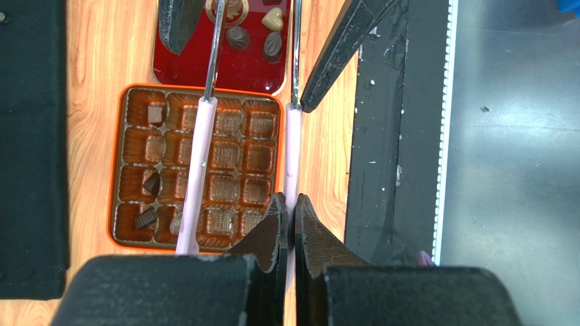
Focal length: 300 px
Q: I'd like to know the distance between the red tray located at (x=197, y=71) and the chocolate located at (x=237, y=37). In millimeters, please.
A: 68
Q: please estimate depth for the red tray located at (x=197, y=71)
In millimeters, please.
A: 380
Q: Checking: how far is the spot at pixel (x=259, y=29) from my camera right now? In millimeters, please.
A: 384
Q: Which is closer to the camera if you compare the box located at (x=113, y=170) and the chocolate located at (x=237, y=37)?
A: box
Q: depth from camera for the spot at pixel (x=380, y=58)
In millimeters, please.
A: 391
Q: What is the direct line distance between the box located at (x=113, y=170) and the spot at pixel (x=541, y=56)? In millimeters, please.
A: 560
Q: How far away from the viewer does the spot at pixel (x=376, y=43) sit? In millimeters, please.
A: 391
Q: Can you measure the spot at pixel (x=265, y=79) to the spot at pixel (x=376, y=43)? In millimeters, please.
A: 157
